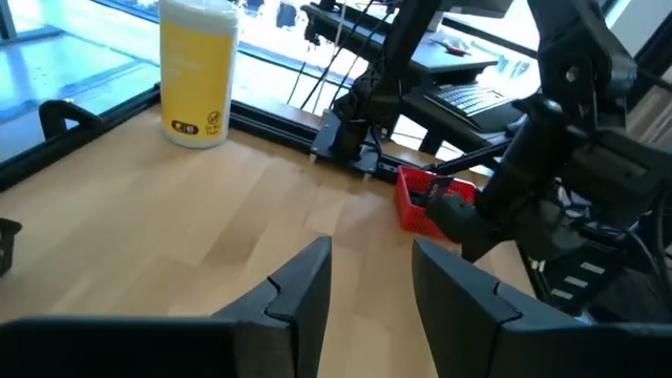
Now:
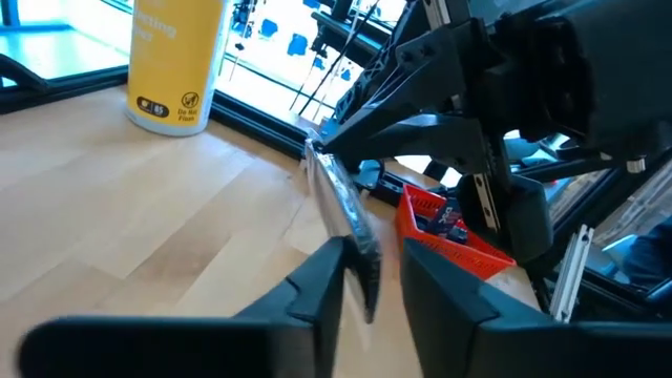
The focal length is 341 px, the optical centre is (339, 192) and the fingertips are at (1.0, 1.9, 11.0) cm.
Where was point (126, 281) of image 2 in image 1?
[200, 268]
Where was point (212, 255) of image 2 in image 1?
[254, 242]
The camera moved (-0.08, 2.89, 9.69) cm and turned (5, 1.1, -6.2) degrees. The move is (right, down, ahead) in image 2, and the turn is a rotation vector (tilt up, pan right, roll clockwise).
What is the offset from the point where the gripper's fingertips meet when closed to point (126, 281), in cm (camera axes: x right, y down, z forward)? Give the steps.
Same point in image 1: (200, 268)
Lens distortion: small
Without the rotation = (200, 268) rotated by (-5, -1.1, 6.2) degrees = (180, 284)
Parallax in x = 180 - 126 = 54 px
Pixels from centre = 180 - 339 = -159 px
Depth = (focal length * move right - pixels from centre * move ahead) / parallax = (341 * (-0.08) - (-159) * 9.69) / 54 = (-27.28 - (-1540.71)) / 54 = 1513.43 / 54 = 28.0 cm
Right of the camera ≈ -17.7 cm
Down from the camera ≈ 7.4 cm
From the fingertips = (right, down, depth) - fingertips = (-17.7, 7.4, 28.0) - (1.0, 1.9, 11.0) = (-18.7, 5.5, 17.0) cm
Would the fingertips close on that exact spot? no
